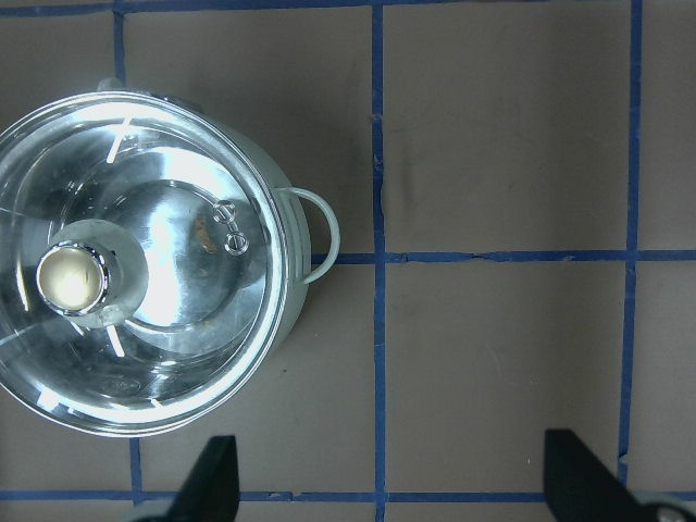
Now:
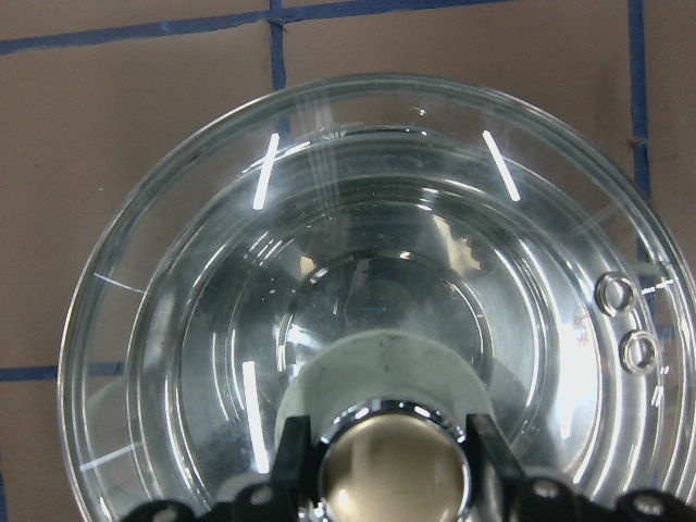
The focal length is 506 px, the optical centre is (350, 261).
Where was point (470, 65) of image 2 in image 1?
[256, 54]
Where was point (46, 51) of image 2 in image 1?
out of view
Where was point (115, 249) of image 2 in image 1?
out of view
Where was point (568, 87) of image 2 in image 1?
[325, 74]
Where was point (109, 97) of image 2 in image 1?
out of view
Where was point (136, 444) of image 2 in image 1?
out of view
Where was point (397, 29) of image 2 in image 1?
[205, 23]
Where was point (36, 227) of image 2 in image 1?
out of view
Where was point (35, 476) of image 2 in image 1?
out of view
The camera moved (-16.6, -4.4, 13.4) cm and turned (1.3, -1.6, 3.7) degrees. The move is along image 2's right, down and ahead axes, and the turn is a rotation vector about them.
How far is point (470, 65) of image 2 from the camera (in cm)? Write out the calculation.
In image 1: (256, 54)
Lens distortion: small
With the camera's turn undone = (256, 54) rotated by (-1.3, 1.6, -3.7) degrees = (259, 74)
Shift in x = 259 − 470 = -211 px
Pixels from centre = 259 − 350 = -91 px
Depth = (focal length × move right − pixels from centre × move ahead) / shift = (506 × (-16.6) − (-91) × 13.4) / (-211) = (-8399.6 − (-1219.4)) / (-211) = -7180.2 / (-211) = 34.0 cm
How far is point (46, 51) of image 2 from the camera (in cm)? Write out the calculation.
In image 1: out of view, so can't triangulate
Depth ≈ 35.7 cm
